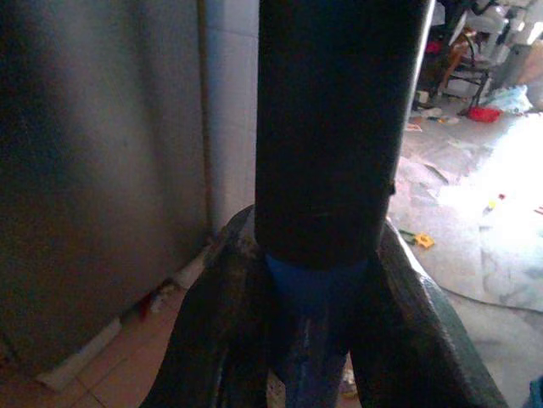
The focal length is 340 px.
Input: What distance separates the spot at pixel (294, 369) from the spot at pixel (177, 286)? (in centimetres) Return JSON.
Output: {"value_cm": 104.4}
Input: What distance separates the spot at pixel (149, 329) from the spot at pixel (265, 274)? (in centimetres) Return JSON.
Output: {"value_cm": 98.4}
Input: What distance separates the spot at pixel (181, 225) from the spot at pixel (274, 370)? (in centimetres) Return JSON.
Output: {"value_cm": 92.6}
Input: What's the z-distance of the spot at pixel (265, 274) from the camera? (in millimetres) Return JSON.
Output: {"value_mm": 66}
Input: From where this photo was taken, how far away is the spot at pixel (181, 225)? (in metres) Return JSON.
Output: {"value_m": 0.969}
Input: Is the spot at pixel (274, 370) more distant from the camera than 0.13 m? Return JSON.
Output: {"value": false}
